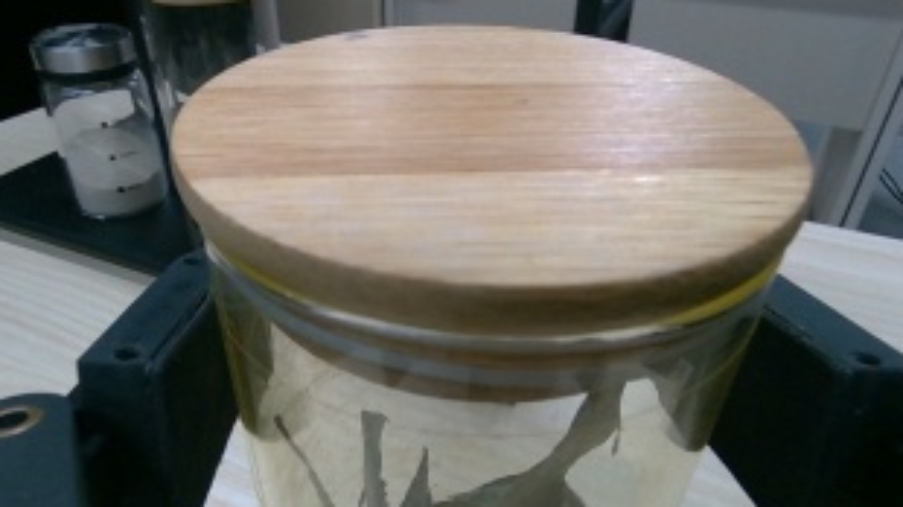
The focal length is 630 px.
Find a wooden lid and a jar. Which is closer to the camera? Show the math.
Wooden lid: at (458, 179), depth ≈ 6.1 cm
Jar: at (208, 7), depth ≈ 28.5 cm
Depths: 6.1 < 28.5
Answer: wooden lid
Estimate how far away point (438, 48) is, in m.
0.092
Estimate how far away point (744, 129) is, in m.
0.070
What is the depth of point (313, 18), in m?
1.846
